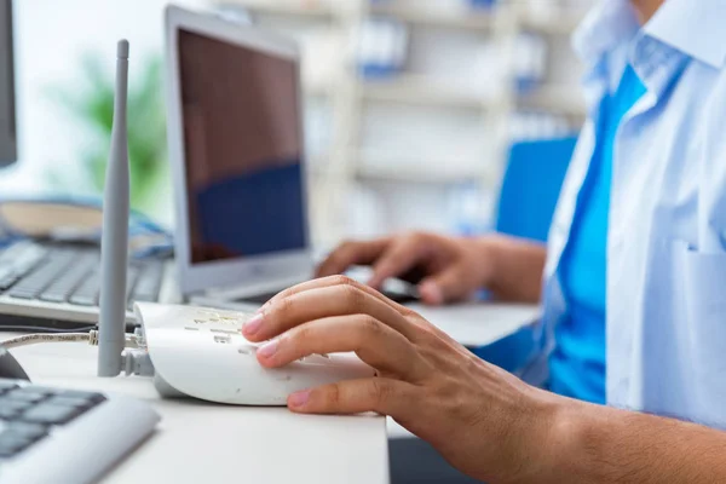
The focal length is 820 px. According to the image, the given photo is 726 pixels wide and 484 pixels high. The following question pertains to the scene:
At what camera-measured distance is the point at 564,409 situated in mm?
659

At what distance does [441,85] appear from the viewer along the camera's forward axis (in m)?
4.14

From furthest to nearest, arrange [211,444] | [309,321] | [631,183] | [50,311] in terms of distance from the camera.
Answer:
[631,183], [50,311], [309,321], [211,444]

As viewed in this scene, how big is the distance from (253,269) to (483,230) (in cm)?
277

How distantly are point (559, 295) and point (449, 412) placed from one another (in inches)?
24.5

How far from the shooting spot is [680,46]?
96 centimetres

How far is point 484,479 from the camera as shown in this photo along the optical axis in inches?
24.8

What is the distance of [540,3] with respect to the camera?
405cm

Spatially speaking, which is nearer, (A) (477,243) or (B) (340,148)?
(A) (477,243)

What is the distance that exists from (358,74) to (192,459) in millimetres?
3735

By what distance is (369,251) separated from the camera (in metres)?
1.30

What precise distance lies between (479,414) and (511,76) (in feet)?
11.8

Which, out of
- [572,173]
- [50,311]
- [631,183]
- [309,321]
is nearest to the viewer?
[309,321]

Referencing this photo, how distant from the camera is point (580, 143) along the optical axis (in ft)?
4.42

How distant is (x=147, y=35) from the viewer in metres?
4.21

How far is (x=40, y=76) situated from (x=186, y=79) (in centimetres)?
345

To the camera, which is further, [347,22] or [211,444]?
[347,22]

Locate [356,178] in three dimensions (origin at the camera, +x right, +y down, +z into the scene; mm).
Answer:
(-35, -333, 4312)

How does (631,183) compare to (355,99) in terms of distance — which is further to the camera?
(355,99)

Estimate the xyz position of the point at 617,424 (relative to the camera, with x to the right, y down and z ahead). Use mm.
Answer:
(205, 147, 664)

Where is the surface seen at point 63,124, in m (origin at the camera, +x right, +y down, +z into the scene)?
(-1.53, -0.60, 4.20)

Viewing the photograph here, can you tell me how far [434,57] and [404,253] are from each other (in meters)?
3.14

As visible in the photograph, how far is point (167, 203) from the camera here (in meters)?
4.23
